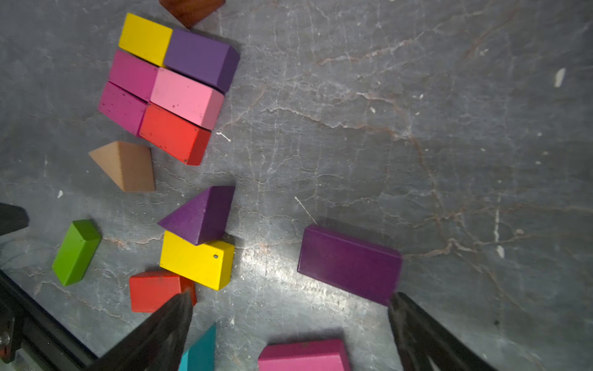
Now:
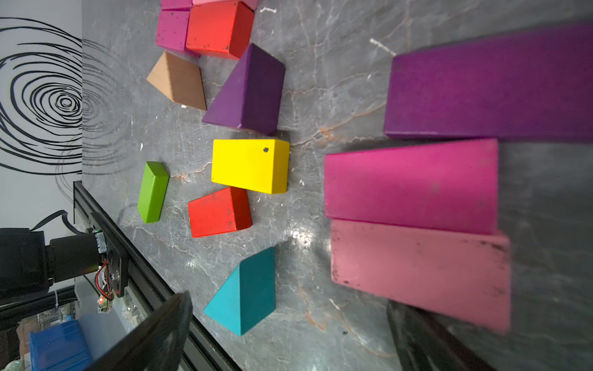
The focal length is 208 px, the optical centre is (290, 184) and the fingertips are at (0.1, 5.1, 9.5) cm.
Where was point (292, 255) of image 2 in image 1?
[231, 332]
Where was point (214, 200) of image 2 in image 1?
[162, 282]
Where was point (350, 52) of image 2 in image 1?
[282, 199]
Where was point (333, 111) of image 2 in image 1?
[268, 233]
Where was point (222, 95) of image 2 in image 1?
[181, 214]
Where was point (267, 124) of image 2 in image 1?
[217, 231]
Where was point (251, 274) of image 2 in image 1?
[196, 354]
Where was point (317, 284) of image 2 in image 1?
[249, 355]
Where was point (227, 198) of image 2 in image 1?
[176, 284]
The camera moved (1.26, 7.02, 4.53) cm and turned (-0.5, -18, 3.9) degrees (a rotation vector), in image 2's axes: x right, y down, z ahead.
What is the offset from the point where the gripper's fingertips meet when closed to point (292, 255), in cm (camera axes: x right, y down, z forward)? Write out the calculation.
Same point in image 1: (231, 332)
Lens distortion: small, but non-square pixels can throw off triangulation
Depth: about 13.1 cm
Right of the camera: about 0.1 cm
Down from the camera: about 4.2 cm
Offset = (right, down, depth) - fingertips = (0.1, 4.2, 13.1) - (0.1, 5.1, 9.5) = (0.0, -0.9, 3.6) cm
Between the fingers? no
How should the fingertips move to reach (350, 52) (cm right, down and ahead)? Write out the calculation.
Same point in image 1: (282, 199)
Lens distortion: small
Corrected for the turn = (282, 199) rotated by (0.5, 18, -3.9) degrees = (350, 196)
Parallax in y = 196 - 52 = 144 px
Pixels from centre = 196 - 184 = 12 px
Depth = (focal length * move down - pixels from centre * move ahead) / parallax = (208 * 7.02 - 12 * 4.53) / 144 = (1460.16 - 54.36) / 144 = 1405.8 / 144 = 9.8 cm
Right of the camera: about 2.8 cm
Down from the camera: about -5.8 cm
Offset = (right, down, depth) - fingertips = (2.8, -5.8, 9.8) - (0.1, 5.1, 9.5) = (2.7, -10.9, 0.3) cm
Between the fingers? no
